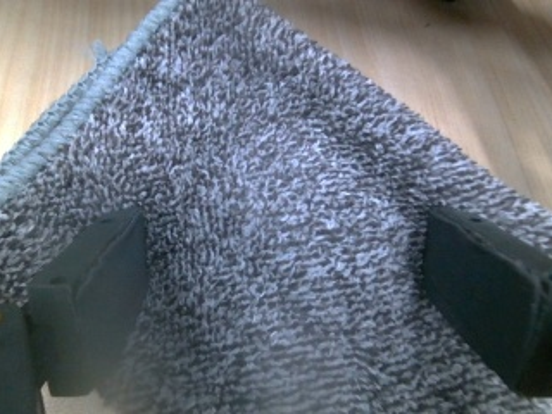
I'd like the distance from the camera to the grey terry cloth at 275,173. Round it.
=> 10 cm
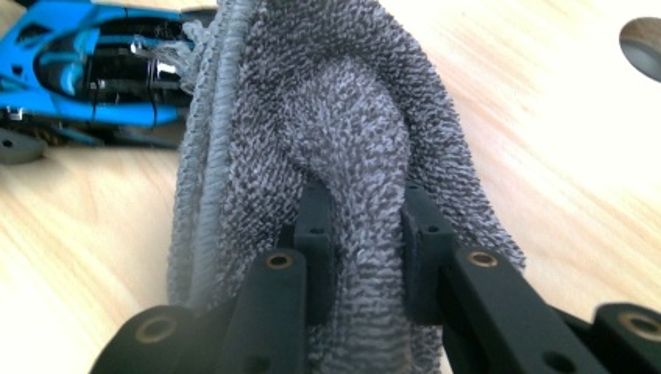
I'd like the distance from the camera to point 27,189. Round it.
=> 15 cm
